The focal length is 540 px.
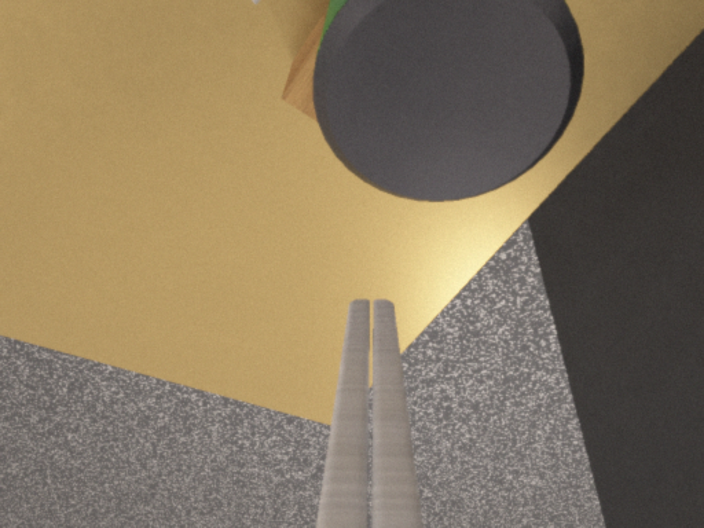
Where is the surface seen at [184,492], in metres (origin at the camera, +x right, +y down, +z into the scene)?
(-0.759, 1.041, 2.437)

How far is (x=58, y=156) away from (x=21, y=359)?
170.8cm

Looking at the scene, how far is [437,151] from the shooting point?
0.460ft

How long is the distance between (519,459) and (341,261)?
1909mm

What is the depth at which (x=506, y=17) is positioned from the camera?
11.5cm

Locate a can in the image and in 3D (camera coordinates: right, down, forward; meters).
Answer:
[446, 91], at (0.022, -0.041, 0.128)

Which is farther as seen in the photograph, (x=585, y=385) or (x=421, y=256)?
(x=585, y=385)

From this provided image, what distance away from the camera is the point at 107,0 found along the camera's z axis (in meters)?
0.237

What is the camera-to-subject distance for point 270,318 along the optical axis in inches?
15.48

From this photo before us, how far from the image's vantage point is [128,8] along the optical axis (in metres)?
0.239

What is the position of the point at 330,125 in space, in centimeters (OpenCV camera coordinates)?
(-0.5, -3.5, 13.7)

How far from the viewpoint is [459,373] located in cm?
161.2

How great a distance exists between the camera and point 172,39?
248mm

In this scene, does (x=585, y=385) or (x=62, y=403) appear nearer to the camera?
(x=585, y=385)

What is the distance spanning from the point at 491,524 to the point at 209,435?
1.389 metres

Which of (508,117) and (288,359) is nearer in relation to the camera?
(508,117)

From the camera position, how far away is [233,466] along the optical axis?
219.9cm

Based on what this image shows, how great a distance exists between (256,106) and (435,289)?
168mm
